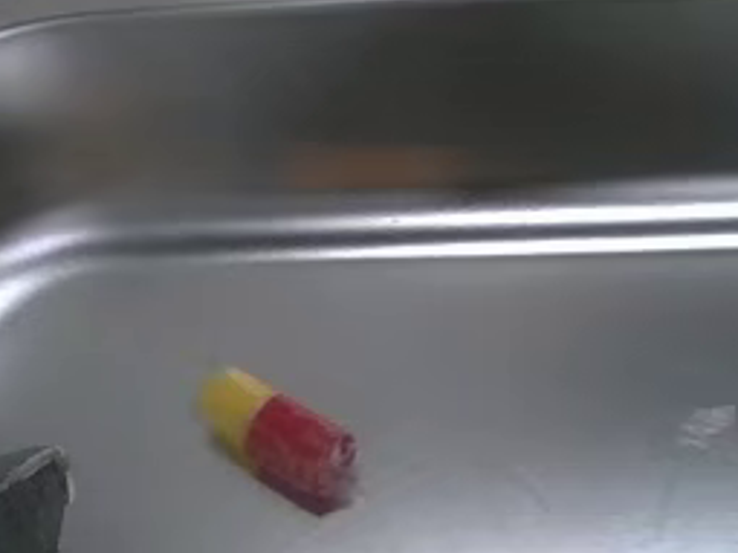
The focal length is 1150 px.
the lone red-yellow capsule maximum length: 1.9 centimeters
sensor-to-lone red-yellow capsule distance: 12.0 centimeters
